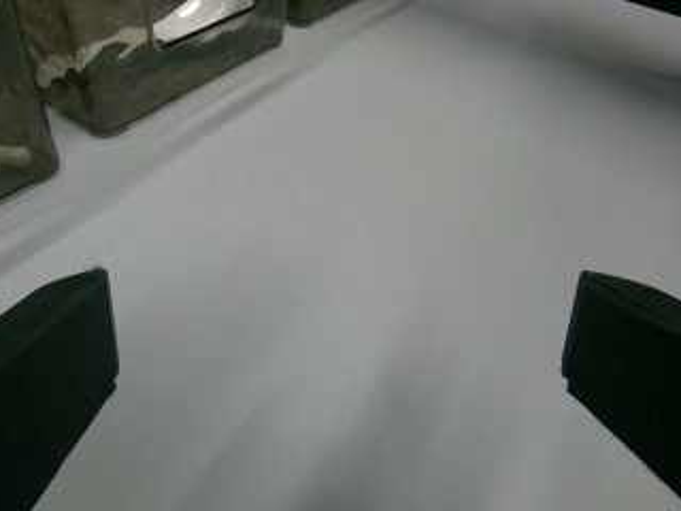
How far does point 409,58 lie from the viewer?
31.6cm

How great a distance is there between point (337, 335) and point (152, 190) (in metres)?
0.101

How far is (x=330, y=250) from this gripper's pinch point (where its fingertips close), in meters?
0.077

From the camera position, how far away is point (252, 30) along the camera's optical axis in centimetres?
26.2

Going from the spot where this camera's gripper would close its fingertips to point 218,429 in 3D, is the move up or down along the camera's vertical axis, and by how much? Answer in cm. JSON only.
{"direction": "down", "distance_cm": 4.4}

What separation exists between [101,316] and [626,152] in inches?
11.94

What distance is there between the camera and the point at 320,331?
16.4cm

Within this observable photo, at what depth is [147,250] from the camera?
0.562 feet

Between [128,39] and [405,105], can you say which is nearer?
[128,39]

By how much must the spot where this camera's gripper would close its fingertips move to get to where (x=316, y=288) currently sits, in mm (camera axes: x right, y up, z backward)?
(-9, -5, -62)

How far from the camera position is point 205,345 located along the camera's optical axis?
15.1cm

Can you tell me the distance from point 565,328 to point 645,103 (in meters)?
0.230

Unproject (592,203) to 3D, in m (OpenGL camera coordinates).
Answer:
(0.127, 0.026, -0.246)

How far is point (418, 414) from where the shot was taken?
152 mm

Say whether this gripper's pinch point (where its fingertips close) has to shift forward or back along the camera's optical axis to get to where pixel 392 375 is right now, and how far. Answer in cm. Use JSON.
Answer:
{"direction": "forward", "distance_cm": 4.5}

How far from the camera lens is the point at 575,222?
23.3cm

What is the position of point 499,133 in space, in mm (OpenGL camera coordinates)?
(90, 70, -274)

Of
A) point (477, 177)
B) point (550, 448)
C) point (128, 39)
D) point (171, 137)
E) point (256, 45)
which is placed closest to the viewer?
point (550, 448)

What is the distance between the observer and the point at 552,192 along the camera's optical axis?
0.806 ft

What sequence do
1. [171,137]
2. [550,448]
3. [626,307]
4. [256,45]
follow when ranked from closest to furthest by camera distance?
1. [626,307]
2. [550,448]
3. [171,137]
4. [256,45]

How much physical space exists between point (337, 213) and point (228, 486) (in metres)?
0.118

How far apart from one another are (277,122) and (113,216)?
10.1cm

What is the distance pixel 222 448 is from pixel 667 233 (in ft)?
0.764

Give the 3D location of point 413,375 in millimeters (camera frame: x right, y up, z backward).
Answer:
(25, -41, -160)

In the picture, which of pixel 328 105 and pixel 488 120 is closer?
pixel 328 105

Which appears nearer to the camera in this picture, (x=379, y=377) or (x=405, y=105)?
(x=379, y=377)

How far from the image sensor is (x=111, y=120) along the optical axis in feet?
0.667
